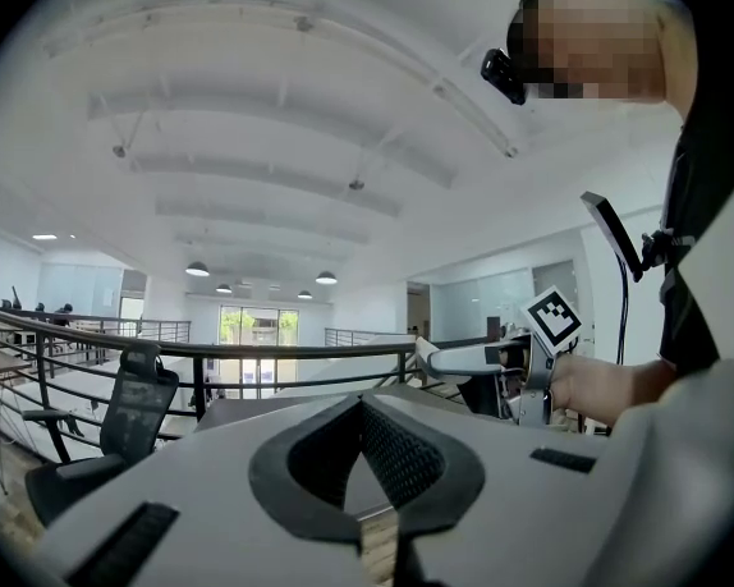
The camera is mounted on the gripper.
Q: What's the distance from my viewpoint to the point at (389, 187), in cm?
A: 348.5 centimetres.
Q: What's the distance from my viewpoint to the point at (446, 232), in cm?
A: 323.5 centimetres.
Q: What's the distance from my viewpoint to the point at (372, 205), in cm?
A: 392.3 centimetres.
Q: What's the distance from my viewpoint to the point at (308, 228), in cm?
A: 476.8 centimetres.
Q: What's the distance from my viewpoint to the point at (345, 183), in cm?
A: 344.5 centimetres.
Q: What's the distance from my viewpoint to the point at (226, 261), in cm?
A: 587.1 centimetres.
